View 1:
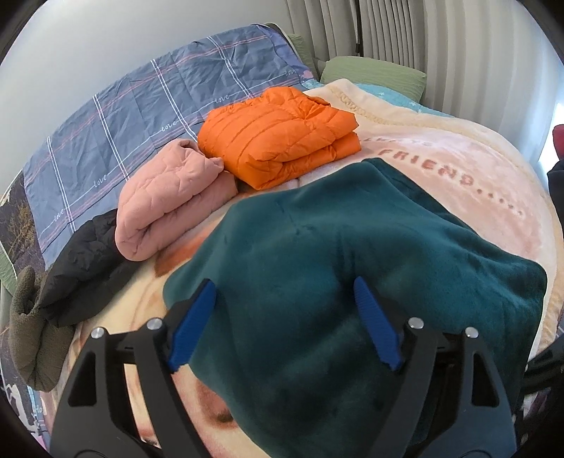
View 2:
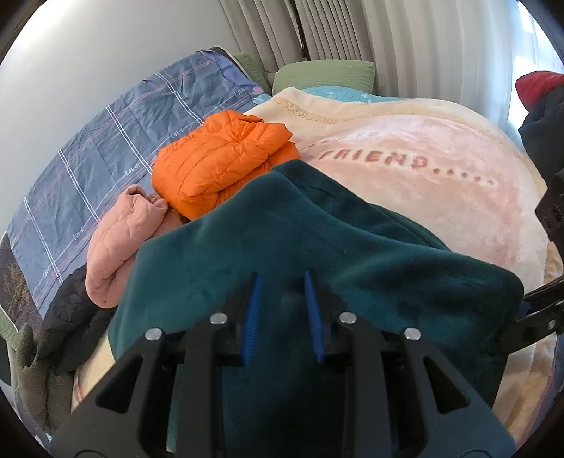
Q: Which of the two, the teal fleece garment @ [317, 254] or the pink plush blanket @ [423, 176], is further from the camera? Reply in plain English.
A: Of the teal fleece garment @ [317, 254] and the pink plush blanket @ [423, 176], the one with the larger depth is the pink plush blanket.
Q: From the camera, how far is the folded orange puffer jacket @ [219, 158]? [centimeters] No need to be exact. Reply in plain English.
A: From where the picture was taken, the folded orange puffer jacket @ [219, 158] is about 31 cm away.
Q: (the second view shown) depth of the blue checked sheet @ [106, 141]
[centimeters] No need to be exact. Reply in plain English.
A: Looking through the camera, the blue checked sheet @ [106, 141] is about 67 cm away.
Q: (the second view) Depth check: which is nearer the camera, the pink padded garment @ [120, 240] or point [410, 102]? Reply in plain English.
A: Out of the pink padded garment @ [120, 240] and point [410, 102], closest to the camera is the pink padded garment @ [120, 240].
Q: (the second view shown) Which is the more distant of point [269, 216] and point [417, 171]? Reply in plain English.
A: Of the pair point [269, 216] and point [417, 171], the one farther out is point [417, 171].
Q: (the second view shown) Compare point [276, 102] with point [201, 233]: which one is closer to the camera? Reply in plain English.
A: For point [276, 102] versus point [201, 233], closer to the camera is point [201, 233].
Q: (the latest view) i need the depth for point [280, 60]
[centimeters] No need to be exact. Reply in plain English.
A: From where the picture was taken, point [280, 60] is about 109 cm away.
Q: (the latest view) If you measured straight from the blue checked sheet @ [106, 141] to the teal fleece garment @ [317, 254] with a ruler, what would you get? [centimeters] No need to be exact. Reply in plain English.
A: The distance of the blue checked sheet @ [106, 141] from the teal fleece garment @ [317, 254] is about 104 cm.
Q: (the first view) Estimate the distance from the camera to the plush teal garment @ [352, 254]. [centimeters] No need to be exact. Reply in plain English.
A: The plush teal garment @ [352, 254] is at a depth of 12 cm.
